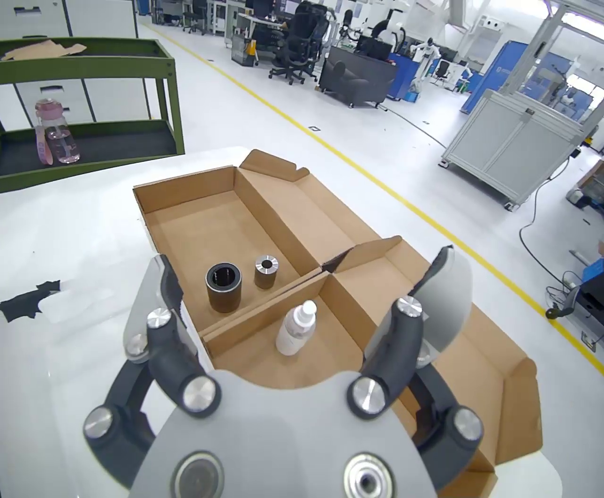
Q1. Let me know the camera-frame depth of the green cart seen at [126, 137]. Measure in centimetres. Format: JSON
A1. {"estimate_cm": 95.2}

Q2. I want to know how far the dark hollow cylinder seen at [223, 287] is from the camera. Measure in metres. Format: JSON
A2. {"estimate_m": 0.317}

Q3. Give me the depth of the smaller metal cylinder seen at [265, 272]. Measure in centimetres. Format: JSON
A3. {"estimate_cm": 36.8}

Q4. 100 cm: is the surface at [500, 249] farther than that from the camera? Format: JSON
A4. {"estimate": true}

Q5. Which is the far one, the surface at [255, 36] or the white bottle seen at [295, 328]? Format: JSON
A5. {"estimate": "surface at [255, 36]"}

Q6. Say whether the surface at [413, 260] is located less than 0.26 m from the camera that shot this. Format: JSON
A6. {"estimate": false}

